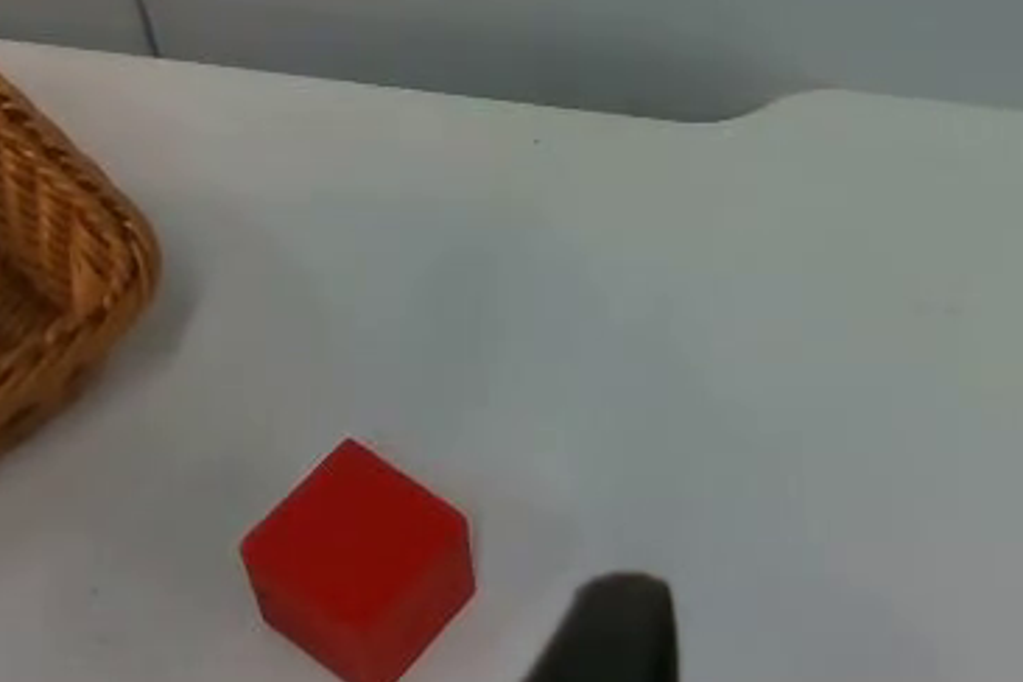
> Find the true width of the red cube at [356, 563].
I'd estimate 63mm.
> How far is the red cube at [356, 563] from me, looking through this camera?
It's roughly 509mm from the lens.
